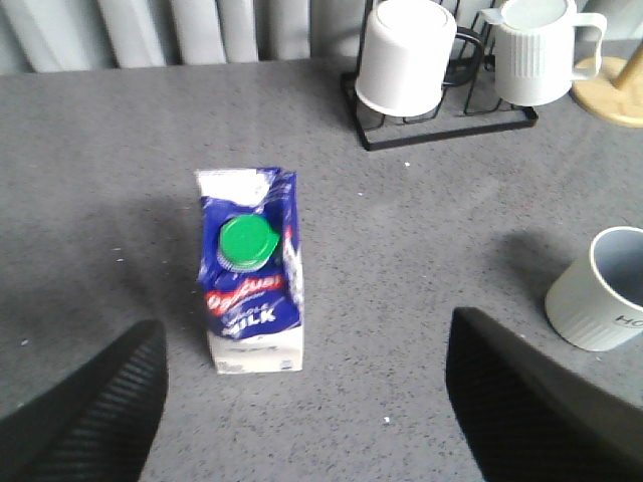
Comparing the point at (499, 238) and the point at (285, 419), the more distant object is the point at (499, 238).
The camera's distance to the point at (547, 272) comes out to 52.5 centimeters.
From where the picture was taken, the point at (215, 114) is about 63.1 centimeters away.
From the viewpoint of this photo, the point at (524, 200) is 57.9 centimeters away.
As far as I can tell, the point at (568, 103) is 67.6 centimeters from the camera.
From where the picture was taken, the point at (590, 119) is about 65.9 centimeters away.
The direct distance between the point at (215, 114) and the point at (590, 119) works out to 49.2 centimeters.
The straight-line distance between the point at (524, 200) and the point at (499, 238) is 6.8 centimeters.
